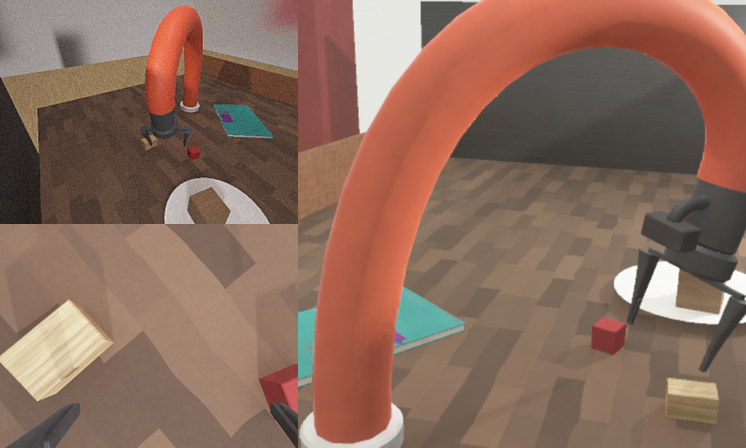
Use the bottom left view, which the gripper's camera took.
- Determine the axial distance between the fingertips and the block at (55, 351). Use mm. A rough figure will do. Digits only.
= 10
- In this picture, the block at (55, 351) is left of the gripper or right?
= left
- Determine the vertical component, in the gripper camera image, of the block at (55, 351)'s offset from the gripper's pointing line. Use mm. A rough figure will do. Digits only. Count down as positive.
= -28
